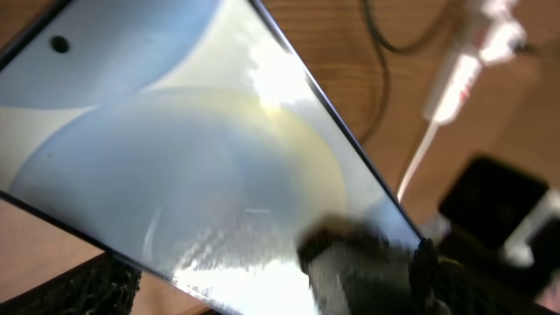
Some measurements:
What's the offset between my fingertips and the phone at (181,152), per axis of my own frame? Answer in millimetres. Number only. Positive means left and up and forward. 24, 41, -5
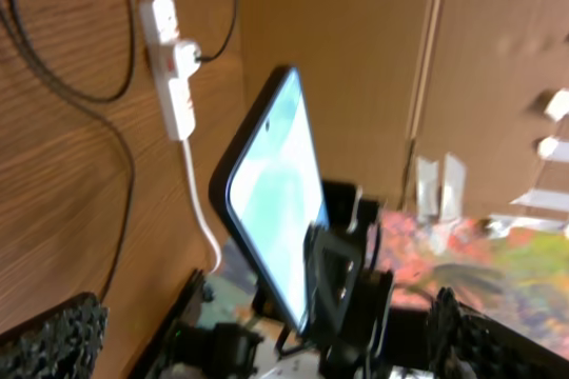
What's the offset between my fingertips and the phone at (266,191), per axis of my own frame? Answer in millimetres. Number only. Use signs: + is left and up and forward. 1, 9, 57
